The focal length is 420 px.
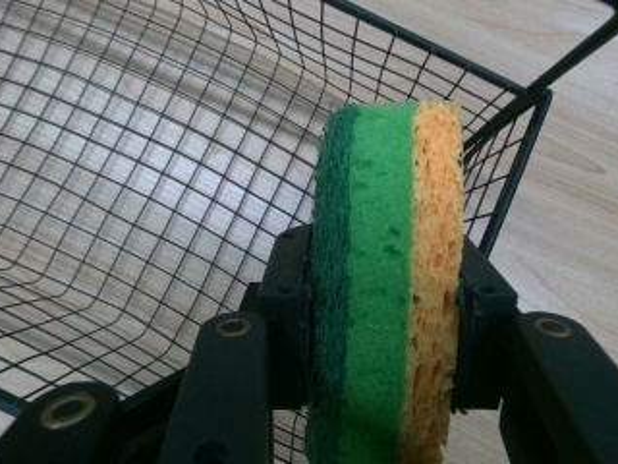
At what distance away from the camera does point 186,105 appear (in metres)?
0.204

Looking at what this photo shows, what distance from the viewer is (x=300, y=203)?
19.6cm

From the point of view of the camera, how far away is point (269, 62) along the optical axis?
0.205 meters

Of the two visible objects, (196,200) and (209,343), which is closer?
(209,343)

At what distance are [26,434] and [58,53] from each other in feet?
0.686

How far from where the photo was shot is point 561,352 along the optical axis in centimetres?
6.2

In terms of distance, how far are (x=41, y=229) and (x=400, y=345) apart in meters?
0.188

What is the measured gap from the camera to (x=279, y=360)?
7.9cm

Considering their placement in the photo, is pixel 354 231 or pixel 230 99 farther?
pixel 230 99

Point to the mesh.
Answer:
(118, 174)

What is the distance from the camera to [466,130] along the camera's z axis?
198mm

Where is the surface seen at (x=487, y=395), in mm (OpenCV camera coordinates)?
(34, 31, 77)

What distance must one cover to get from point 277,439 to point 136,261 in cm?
10.1

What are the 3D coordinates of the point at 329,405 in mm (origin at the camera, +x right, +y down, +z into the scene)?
(4, 31, 75)

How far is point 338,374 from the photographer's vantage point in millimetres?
73

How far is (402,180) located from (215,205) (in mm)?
139

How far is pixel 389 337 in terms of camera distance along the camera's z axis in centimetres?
7.1
